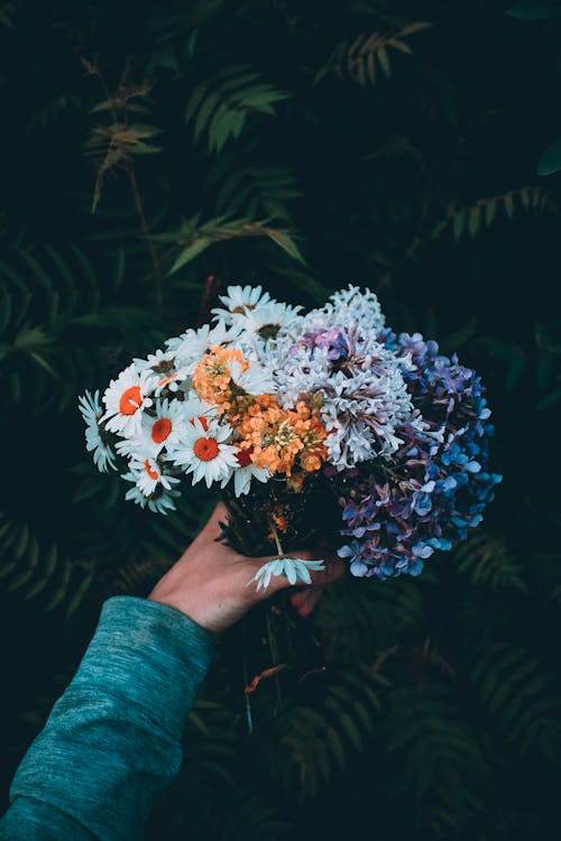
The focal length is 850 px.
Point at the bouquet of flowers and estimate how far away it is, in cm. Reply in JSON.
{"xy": [305, 434], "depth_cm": 48.8}
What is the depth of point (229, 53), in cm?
75.5
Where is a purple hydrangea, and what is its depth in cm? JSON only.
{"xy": [422, 469], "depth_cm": 50.9}
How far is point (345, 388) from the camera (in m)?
0.50
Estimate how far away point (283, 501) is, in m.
0.54
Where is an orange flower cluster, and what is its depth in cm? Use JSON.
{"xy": [261, 418], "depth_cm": 49.1}
